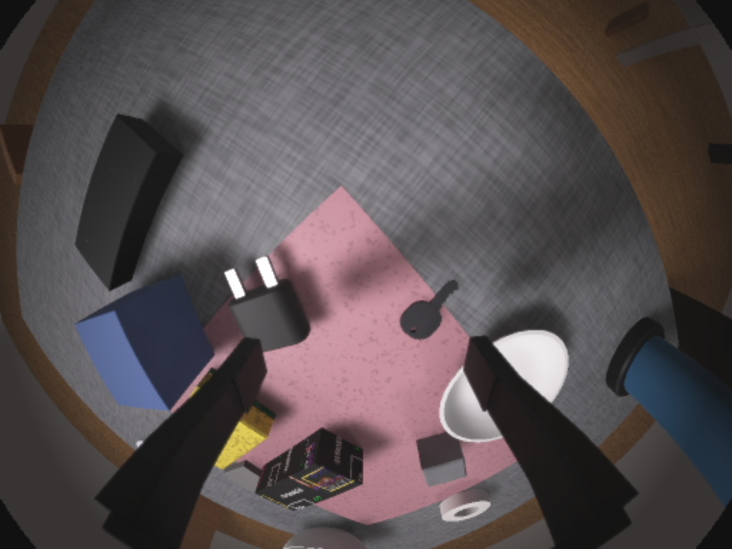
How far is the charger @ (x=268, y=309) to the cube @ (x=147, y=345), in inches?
2.9 in
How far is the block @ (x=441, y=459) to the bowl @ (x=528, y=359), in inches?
4.0 in
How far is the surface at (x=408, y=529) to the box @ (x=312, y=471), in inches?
11.2 in
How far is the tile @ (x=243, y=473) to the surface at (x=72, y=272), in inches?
10.8 in
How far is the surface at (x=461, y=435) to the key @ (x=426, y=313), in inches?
4.1 in
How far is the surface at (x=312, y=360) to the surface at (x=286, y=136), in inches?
5.5 in
